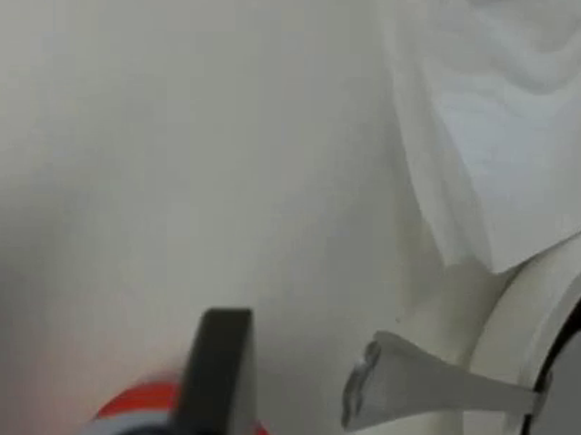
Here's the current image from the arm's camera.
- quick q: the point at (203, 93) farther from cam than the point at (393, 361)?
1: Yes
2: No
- 2
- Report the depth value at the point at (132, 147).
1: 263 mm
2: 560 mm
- 1
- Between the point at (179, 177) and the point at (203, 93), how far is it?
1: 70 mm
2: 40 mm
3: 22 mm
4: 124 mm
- 3
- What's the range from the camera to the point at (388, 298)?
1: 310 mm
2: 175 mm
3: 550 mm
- 1
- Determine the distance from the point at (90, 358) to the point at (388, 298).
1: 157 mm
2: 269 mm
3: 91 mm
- 3
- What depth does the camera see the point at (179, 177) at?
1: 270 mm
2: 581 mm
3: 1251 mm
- 1
